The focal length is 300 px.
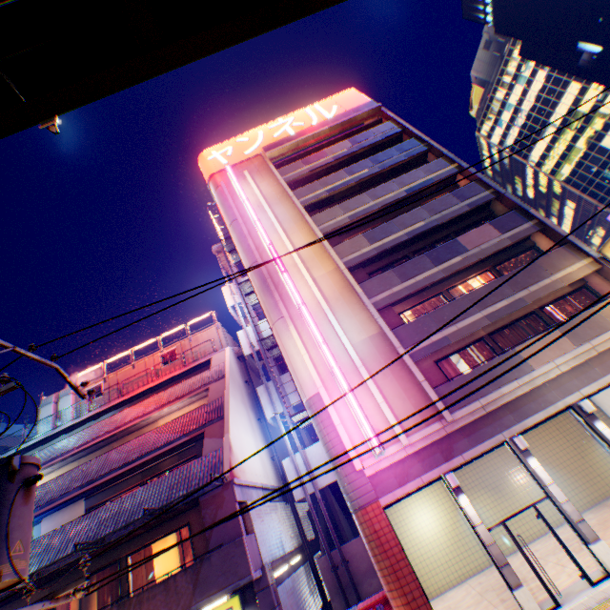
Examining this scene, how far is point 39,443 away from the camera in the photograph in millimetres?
21422

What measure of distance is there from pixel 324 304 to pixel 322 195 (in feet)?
28.9

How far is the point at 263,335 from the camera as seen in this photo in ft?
66.3

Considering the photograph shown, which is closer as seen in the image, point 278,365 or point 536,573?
point 536,573

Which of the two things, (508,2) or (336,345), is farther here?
(508,2)

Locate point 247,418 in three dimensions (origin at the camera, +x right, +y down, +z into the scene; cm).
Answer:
(-334, 660, 1767)

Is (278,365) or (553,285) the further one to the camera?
(278,365)

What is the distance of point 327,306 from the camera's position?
51.2 ft

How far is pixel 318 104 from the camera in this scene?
2752cm

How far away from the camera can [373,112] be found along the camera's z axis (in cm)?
2472

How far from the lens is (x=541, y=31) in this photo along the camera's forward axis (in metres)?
45.2

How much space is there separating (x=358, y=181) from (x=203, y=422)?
17678mm

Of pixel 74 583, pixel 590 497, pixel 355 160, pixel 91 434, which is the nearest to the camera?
pixel 74 583

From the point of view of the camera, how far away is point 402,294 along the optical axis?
50.2 ft

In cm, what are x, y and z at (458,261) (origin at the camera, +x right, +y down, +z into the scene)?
(794, -224, 1573)

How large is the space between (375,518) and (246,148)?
26.7 metres

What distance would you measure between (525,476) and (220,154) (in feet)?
101

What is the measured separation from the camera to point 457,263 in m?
15.7

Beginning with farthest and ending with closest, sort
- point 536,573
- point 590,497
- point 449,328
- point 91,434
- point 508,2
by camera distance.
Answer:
point 508,2 > point 91,434 > point 590,497 > point 449,328 > point 536,573

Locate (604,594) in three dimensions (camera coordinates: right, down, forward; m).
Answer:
(8.45, 8.16, 8.60)

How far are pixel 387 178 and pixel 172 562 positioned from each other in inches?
973

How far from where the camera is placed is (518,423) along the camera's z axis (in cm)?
1158

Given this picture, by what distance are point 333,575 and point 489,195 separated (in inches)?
840
